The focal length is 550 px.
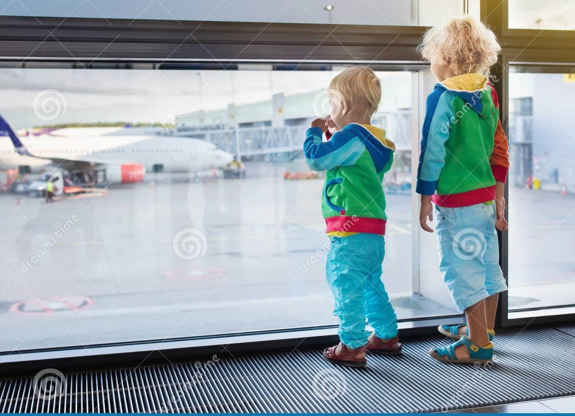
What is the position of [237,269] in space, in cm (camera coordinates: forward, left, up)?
(257, 23, -28)

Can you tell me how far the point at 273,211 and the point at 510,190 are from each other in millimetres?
1226

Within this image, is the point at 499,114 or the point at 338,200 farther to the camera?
the point at 499,114

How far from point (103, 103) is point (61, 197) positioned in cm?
48

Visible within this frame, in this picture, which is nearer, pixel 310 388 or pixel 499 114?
pixel 310 388

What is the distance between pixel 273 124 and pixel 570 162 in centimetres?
163

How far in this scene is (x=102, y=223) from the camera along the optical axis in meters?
2.44

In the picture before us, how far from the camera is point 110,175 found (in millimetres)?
2544

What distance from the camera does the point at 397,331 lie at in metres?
2.29

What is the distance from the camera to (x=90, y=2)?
2.02 m

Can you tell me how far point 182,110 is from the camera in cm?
238

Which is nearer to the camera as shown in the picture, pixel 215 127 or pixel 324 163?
pixel 324 163

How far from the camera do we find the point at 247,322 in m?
2.40

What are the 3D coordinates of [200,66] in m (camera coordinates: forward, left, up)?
(2.16, 0.35, 0.56)

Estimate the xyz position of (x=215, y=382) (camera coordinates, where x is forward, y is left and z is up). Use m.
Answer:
(1.98, 0.25, -0.62)

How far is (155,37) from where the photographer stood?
2.03 meters

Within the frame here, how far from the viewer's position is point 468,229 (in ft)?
6.94

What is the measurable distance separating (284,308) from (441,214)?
0.85m

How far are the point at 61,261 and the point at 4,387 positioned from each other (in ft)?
2.00

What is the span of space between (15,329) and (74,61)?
3.63 feet

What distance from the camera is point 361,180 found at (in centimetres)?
208
